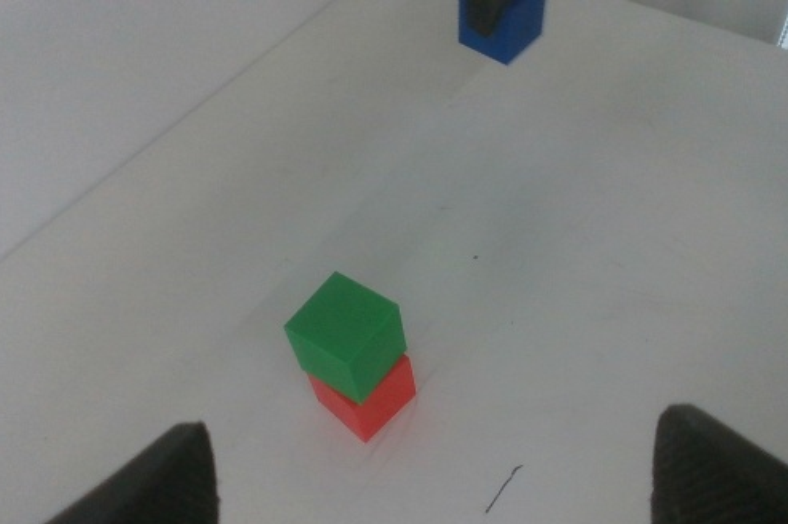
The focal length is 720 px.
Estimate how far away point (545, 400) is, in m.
0.505
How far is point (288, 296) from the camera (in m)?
0.604
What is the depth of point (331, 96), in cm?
77.3
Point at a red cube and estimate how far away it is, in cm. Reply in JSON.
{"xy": [373, 403], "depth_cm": 46.8}
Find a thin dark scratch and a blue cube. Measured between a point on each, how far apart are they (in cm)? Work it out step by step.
Thin dark scratch: pixel (501, 489), depth ≈ 46.9 cm
Blue cube: pixel (520, 32), depth ≈ 48.3 cm
Difference in the image plane ≈ 30.1 cm
Depth difference = 48.3 - 46.9 = 1.4 cm
Straight-line distance = √(difference in the image plane² + depth difference²) = √(30.1² + 1.4²) = 30.1 cm
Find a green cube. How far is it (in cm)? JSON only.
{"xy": [344, 333], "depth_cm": 41.9}
